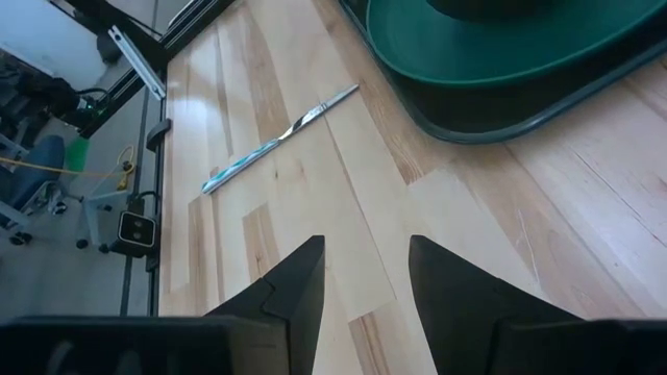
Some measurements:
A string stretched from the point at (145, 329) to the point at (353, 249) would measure 25 centimetres.
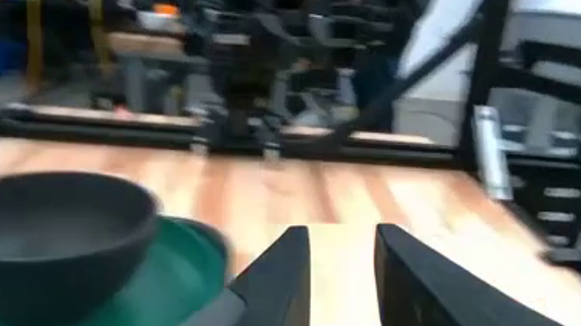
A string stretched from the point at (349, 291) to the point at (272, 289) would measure 39 centimetres.
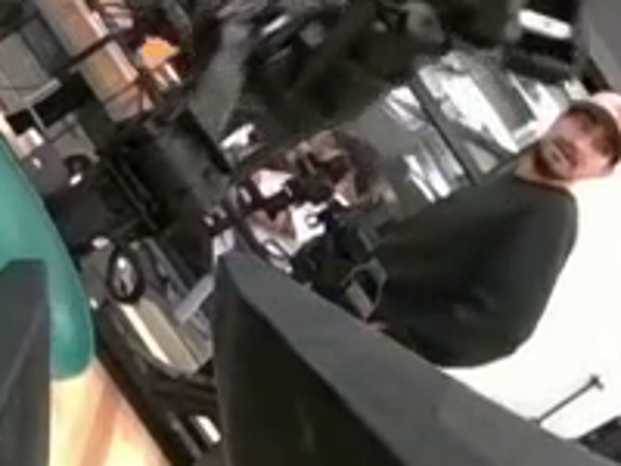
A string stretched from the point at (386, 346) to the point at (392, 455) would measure 2 centimetres.
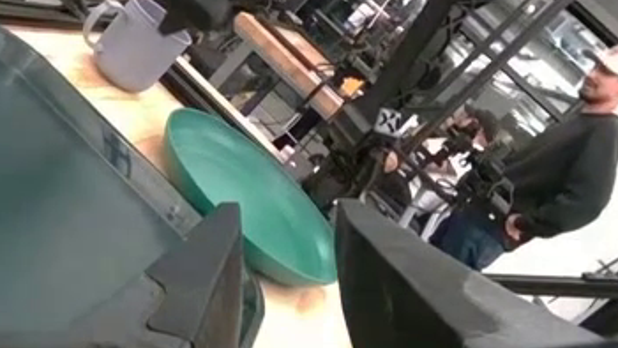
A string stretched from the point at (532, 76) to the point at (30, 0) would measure 401 centimetres.
